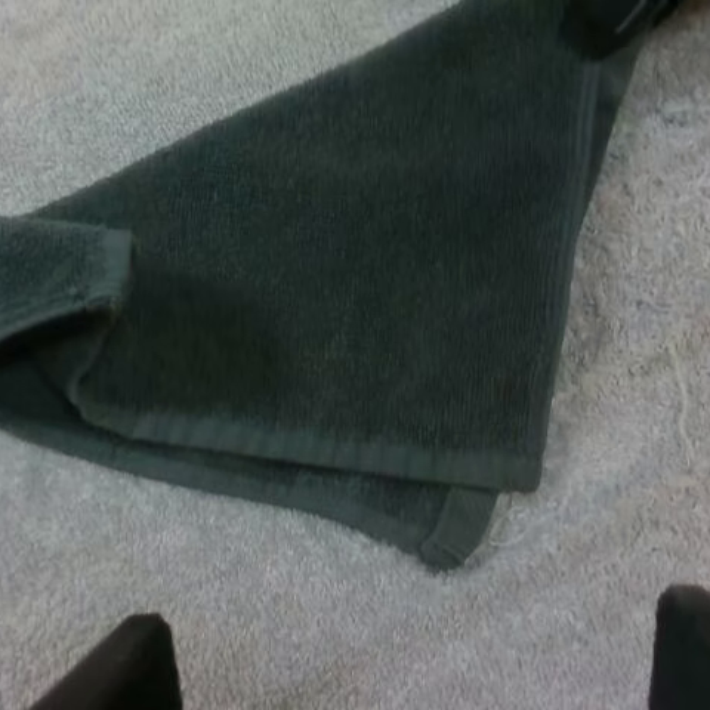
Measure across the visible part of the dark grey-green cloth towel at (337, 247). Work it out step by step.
True size ~ 19.6 cm
Opposite edges: (80, 189), (566, 299)
Apparent size = sqrt((566 - 80)**2 + (299 - 189)**2) = 498 px
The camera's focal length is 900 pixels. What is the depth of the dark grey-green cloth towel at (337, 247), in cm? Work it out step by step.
Depth = focal length * true size / apparent size = 900 * 19.6 / 498 = 35.4 cm
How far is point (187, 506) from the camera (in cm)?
32.4
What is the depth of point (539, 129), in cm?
37.0
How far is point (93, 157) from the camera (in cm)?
36.3
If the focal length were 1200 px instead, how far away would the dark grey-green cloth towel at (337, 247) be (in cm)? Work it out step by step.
Depth = focal length * true size / apparent size = 1200 * 19.6 / 498 = 47.2 cm
